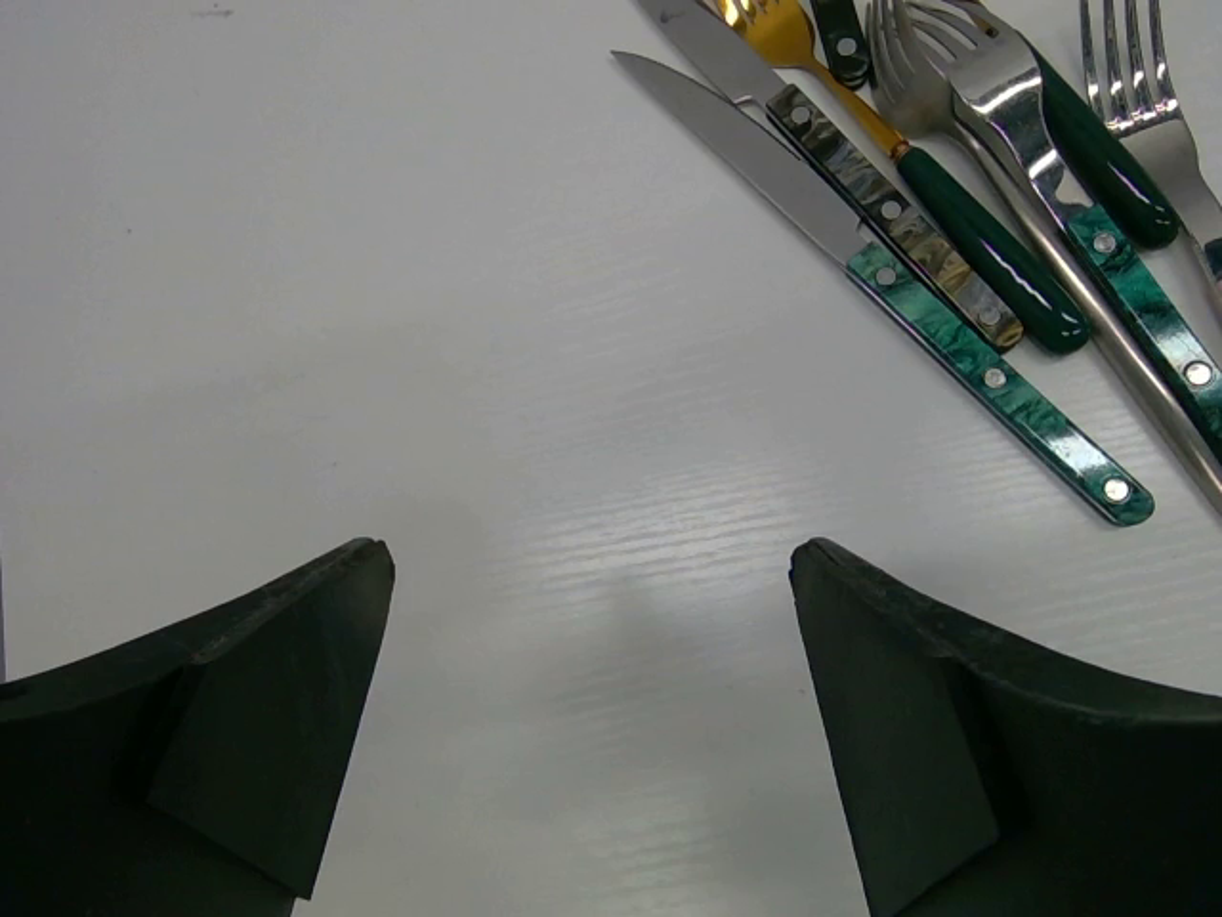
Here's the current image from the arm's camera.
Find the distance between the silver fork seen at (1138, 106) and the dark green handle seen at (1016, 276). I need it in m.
0.065
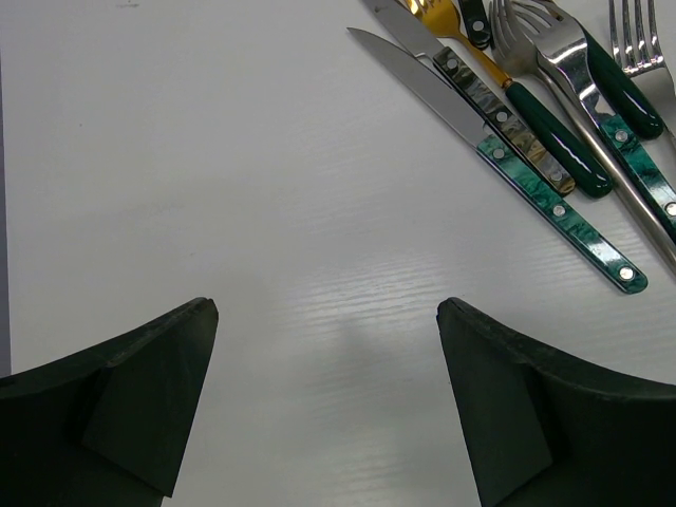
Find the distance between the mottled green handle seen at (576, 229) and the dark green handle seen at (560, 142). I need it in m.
0.049
